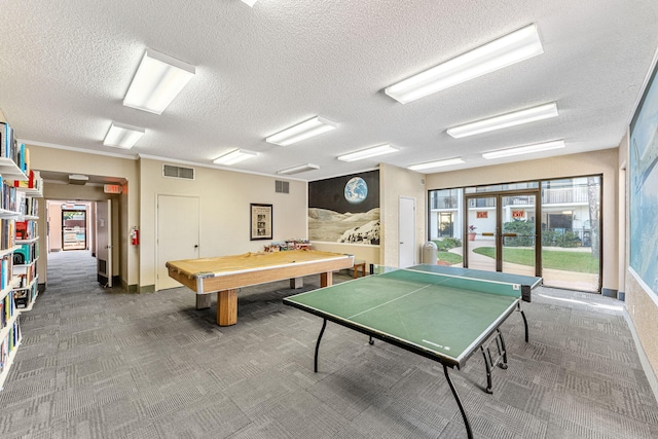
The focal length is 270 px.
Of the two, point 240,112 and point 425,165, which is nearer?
point 240,112

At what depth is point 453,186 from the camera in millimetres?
7152

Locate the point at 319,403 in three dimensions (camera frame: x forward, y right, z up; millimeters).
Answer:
(2109, -77, -1445)

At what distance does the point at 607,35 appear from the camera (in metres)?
1.98

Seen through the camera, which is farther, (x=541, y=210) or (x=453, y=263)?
(x=453, y=263)

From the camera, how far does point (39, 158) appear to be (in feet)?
15.1

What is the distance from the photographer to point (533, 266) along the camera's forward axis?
6.00 metres

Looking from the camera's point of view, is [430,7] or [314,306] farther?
[314,306]

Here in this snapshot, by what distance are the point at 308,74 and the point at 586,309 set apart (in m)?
5.39

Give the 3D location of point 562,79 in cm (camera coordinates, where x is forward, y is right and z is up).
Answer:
(259, 225, 135)

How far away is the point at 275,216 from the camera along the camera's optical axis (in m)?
7.57

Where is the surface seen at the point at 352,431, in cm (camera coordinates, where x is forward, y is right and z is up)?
(183, 16, -144)

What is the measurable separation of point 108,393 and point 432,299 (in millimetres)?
2883

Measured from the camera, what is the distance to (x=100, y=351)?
9.77ft

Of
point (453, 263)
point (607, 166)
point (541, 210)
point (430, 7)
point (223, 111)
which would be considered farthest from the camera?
point (453, 263)

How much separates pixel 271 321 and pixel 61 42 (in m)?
3.54

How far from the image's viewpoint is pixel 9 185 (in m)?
2.71

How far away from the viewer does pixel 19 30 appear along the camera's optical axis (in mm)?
1899

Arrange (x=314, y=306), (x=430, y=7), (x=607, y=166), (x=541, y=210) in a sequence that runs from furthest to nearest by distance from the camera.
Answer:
(x=541, y=210) → (x=607, y=166) → (x=314, y=306) → (x=430, y=7)

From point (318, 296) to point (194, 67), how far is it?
234cm

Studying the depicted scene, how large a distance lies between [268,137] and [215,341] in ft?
9.80

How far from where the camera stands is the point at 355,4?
1.71 metres

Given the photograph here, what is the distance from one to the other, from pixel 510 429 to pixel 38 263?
8.48 m
